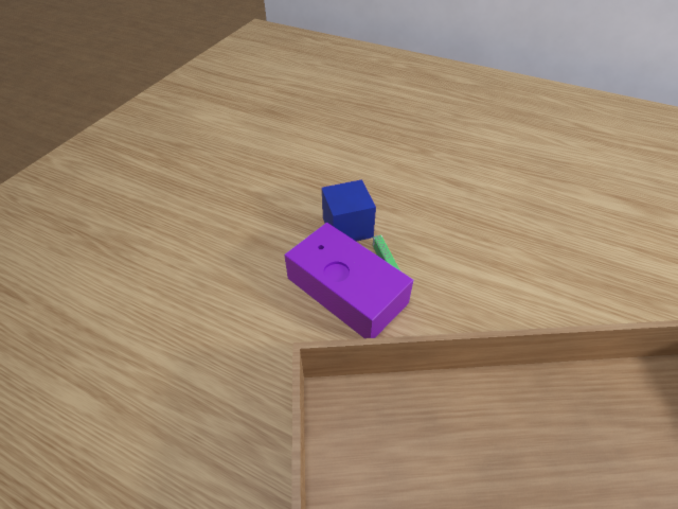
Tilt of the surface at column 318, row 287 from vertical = 1°
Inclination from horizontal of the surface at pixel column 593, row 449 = 0°
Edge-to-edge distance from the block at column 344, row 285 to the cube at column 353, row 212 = 0.4 cm
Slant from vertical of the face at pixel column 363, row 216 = 0°
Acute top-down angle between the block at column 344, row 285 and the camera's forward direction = 47°
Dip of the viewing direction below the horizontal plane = 49°
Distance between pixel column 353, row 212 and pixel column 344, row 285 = 7.6 cm
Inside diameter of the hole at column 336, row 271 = 2.1 cm
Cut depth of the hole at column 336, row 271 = 0.3 cm
